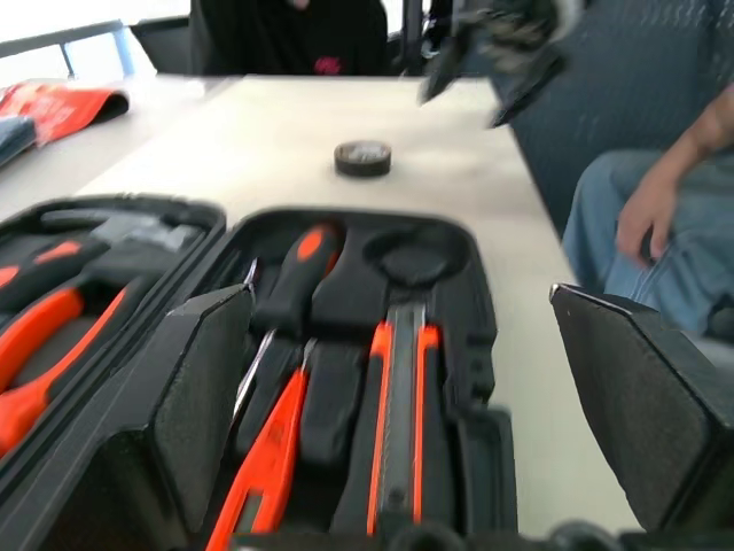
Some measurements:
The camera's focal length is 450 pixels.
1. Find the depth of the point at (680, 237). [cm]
69.6 cm
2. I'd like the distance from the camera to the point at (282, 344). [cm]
19.6 cm
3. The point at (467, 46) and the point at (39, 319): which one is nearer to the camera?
the point at (39, 319)
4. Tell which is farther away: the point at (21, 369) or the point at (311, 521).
the point at (21, 369)
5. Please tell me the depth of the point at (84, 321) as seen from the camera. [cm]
21.5 cm
